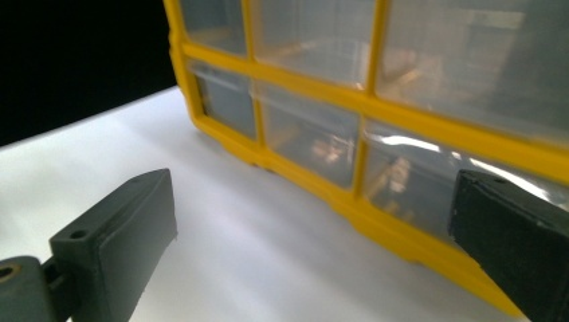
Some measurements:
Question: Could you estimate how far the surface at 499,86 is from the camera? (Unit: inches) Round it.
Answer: 6 in

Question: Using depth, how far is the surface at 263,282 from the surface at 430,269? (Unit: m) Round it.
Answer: 0.13 m

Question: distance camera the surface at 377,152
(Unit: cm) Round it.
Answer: 22 cm

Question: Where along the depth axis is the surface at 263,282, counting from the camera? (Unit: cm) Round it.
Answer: 22 cm

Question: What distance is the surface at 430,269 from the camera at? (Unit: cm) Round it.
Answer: 23 cm

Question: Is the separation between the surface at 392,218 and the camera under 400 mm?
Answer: yes

